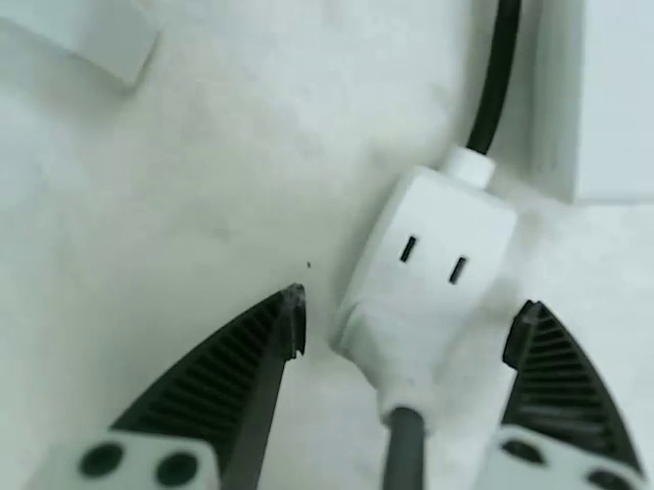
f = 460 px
Depth estimate for point <88, 321>, please. Report lengths in centimeters. Format: JSON
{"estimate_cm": 16.1}
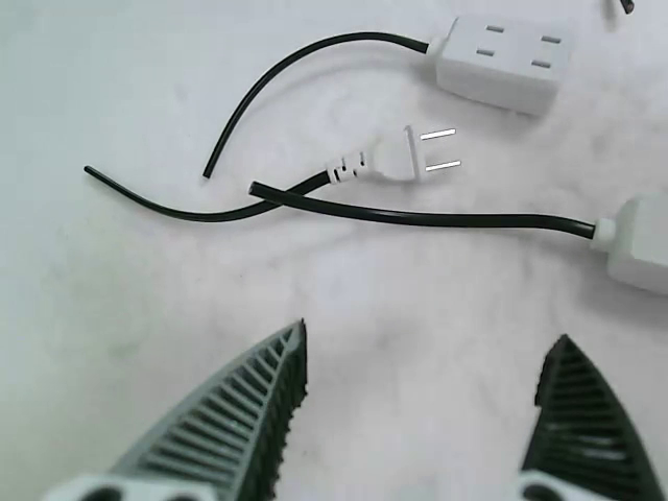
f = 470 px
Depth estimate for point <111, 50>, please. Report lengths in centimeters. Format: JSON
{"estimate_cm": 21.8}
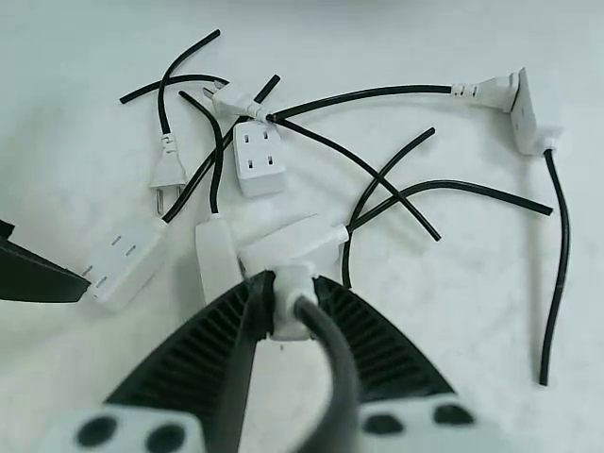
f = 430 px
Depth estimate for point <260, 262>, please. Report lengths in centimeters. Format: JSON
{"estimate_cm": 22.6}
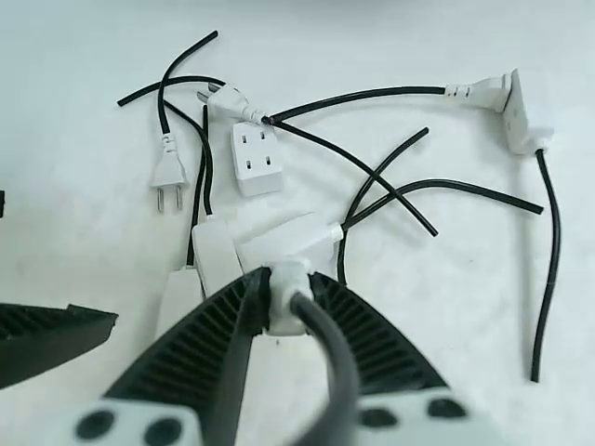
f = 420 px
Depth estimate for point <185, 251>, please. Report lengths in centimeters. Format: JSON
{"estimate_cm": 26.5}
